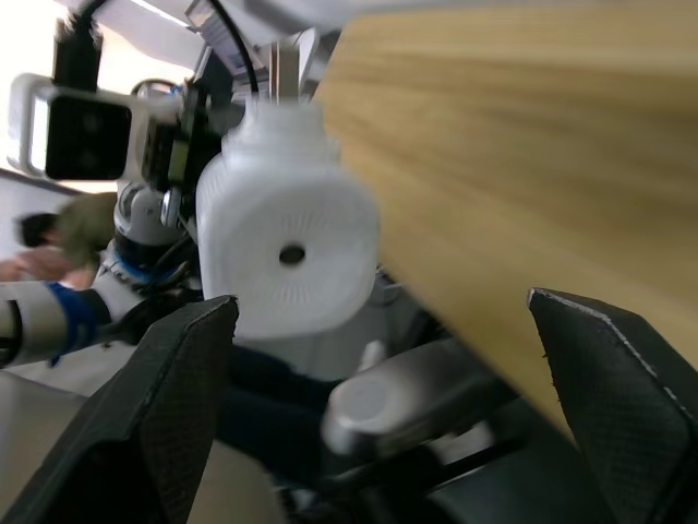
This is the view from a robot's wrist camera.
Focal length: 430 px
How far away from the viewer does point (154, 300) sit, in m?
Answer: It's 0.353 m away.
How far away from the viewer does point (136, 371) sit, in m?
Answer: It's 0.068 m away.
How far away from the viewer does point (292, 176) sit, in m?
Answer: It's 0.136 m away.
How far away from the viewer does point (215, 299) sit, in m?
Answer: It's 0.101 m away.
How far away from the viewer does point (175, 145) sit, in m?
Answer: It's 0.213 m away.
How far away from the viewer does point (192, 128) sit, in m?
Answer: It's 0.214 m away.
